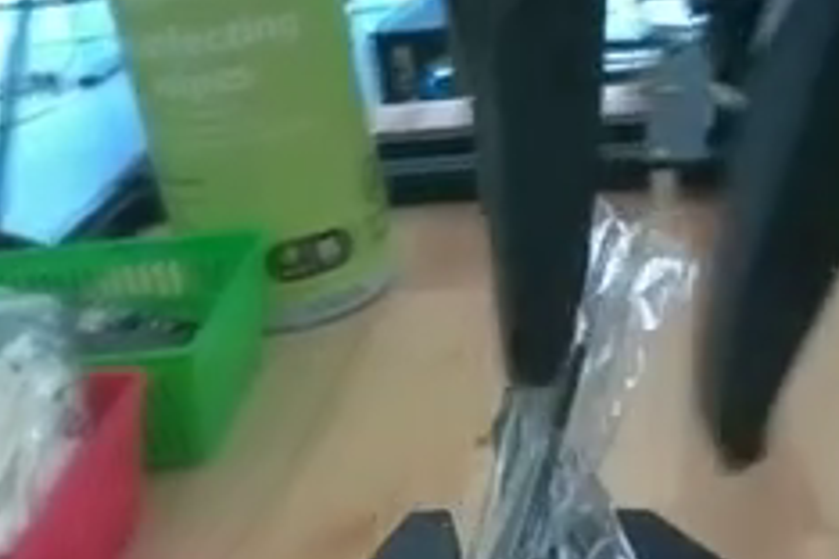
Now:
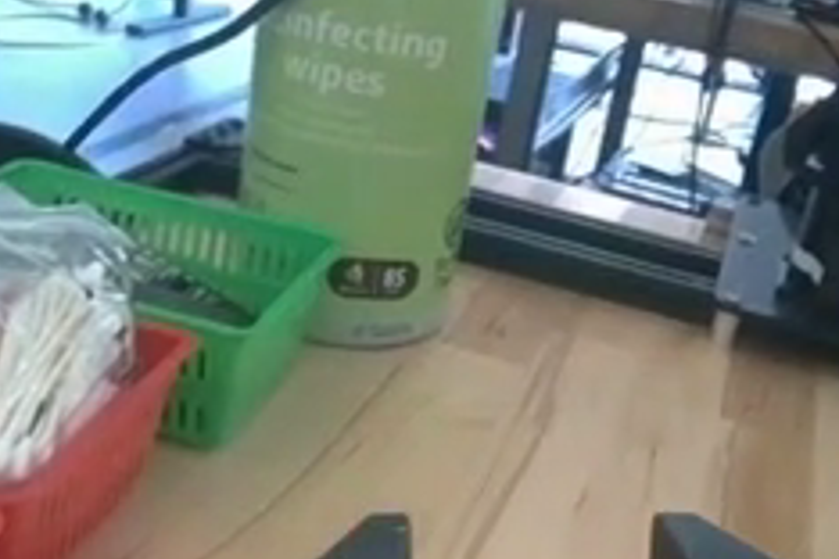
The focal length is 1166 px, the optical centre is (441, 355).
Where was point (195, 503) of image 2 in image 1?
[198, 517]
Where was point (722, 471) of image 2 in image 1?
[694, 324]
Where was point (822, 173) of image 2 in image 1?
[711, 1]
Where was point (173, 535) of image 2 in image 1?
[184, 553]
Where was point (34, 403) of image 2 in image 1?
out of view
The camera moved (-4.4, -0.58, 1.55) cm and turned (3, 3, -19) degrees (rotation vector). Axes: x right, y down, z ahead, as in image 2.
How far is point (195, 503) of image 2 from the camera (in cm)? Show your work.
Same point in image 1: (198, 517)
Lens distortion: small
Without the rotation = (198, 517) rotated by (-3, -3, 19) degrees = (82, 481)
Shift in x = 82 - 195 = -113 px
Pixels from centre = 82 - 441 = -359 px
Depth = (focal length · move right - pixels from centre · move ahead) / shift = (1166 · (-4.4) - (-359) · 1.55) / (-113) = (-5130.4 - (-556.45)) / (-113) = -4573.95 / (-113) = 40.5 cm
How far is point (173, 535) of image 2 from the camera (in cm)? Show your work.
Same point in image 1: (184, 553)
Lens distortion: small
Without the rotation = (184, 553) rotated by (-3, -3, 19) degrees = (56, 511)
Shift in x = 56 - 173 = -117 px
Pixels from centre = 56 - 441 = -385 px
Depth = (focal length · move right - pixels from centre · move ahead) / shift = (1166 · (-4.4) - (-385) · 1.55) / (-117) = (-5130.4 - (-596.75)) / (-117) = -4533.65 / (-117) = 38.7 cm
